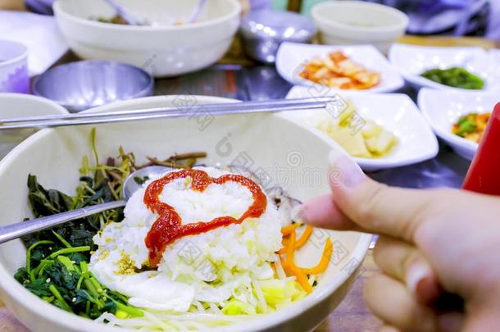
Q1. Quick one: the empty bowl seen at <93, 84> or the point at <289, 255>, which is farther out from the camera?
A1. The empty bowl seen at <93, 84>

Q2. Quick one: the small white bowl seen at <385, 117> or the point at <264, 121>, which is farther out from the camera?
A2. The small white bowl seen at <385, 117>

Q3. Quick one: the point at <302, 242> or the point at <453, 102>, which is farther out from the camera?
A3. The point at <453, 102>

